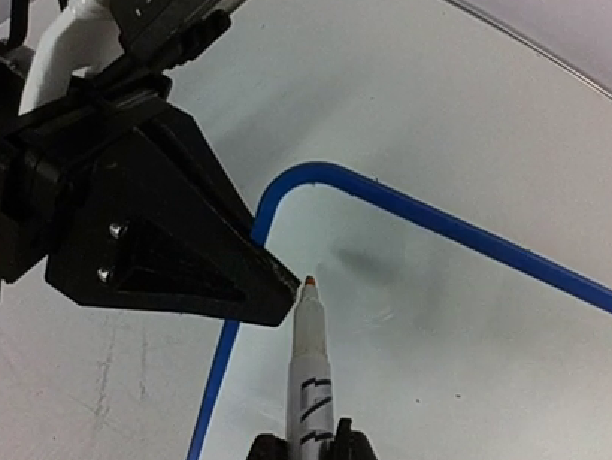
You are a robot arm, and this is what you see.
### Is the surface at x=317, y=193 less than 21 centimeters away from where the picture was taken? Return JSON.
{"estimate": true}

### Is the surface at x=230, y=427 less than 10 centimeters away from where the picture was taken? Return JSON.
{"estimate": false}

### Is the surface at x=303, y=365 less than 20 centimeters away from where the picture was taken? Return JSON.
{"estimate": true}

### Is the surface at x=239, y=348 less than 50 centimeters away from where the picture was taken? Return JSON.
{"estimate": true}

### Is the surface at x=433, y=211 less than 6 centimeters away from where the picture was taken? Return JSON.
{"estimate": false}

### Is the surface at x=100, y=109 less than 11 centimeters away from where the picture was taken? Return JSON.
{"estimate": false}

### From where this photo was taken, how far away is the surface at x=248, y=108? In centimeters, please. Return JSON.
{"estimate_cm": 42.0}

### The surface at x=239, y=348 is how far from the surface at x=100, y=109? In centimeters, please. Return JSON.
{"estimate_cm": 10.5}

